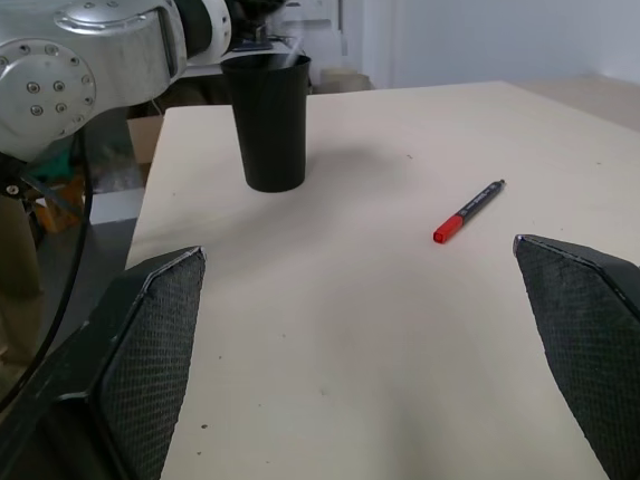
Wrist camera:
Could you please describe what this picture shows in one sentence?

A robot gripper's two dark jaws frame a pale tabletop holding a red-capped marker and a black cup, with part of a silver robot arm at the upper left.

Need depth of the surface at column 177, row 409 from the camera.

Roughly 0.079m

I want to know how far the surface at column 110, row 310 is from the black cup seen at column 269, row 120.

Roughly 0.322m

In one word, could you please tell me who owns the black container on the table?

Unknown.

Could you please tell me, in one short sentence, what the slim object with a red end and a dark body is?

It is a marker pen with a red cap.

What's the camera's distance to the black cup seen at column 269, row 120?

Roughly 0.369m

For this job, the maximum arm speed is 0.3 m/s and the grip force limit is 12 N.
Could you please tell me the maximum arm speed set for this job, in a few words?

It is 0.3 m/s.

